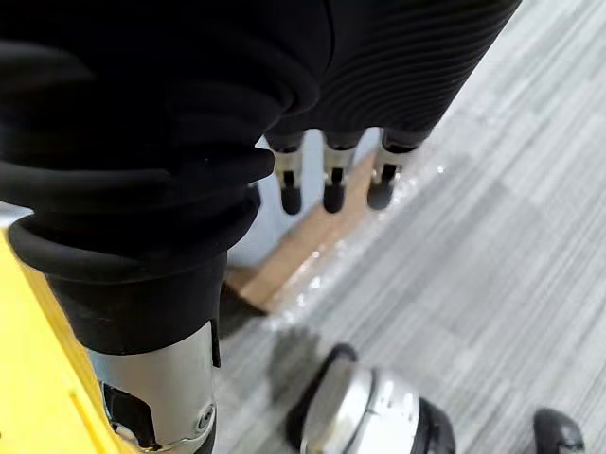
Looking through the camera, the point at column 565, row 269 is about 566 mm away.
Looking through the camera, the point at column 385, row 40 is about 62 mm away.
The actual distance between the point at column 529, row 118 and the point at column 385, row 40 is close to 852 mm.
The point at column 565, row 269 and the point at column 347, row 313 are 447 mm apart.
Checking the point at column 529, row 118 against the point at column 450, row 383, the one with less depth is the point at column 450, row 383.
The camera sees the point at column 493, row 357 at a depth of 536 mm.
